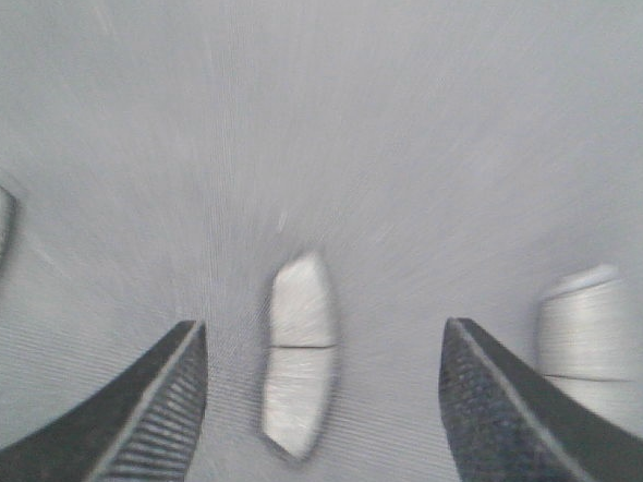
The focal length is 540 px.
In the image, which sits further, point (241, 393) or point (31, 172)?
point (31, 172)

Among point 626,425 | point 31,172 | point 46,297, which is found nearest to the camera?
point 626,425

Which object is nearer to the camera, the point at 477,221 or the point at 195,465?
the point at 195,465

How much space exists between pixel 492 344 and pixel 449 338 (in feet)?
0.044

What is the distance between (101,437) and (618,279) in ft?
1.111

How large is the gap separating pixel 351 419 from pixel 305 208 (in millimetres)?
134

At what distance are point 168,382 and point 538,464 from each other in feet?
0.194

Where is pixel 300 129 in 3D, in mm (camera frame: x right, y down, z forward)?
(-15, -79, 375)

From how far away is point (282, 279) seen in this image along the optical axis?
34.4 centimetres

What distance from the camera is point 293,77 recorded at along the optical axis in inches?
15.25

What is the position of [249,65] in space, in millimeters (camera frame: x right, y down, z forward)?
(-53, -128, 391)

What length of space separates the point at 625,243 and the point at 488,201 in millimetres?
88

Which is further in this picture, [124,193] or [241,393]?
[124,193]

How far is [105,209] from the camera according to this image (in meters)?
0.362

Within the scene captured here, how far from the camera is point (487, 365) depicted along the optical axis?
0.095 metres

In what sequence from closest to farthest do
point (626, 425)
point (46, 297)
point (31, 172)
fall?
point (626, 425), point (46, 297), point (31, 172)

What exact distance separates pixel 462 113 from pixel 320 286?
15.7 centimetres

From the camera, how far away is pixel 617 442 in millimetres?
73

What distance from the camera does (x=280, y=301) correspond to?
13.40 inches

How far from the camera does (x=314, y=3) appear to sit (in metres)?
0.405

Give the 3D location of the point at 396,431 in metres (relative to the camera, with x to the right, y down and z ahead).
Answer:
(0.043, 0.111, 0.318)

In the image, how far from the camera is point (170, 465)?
94mm

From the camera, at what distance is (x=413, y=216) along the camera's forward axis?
35.4 centimetres
